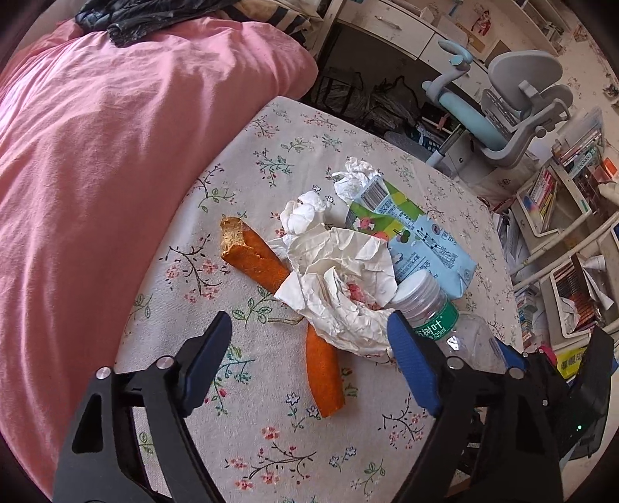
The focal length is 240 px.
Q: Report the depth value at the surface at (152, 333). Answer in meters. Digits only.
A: 0.123
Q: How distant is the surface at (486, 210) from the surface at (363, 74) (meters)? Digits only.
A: 1.356
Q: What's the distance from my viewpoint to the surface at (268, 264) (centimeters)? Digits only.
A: 16.0
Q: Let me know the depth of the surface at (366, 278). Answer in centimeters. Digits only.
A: 16.6
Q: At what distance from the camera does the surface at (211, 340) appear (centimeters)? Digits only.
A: 8.3
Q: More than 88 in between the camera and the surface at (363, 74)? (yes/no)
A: No.
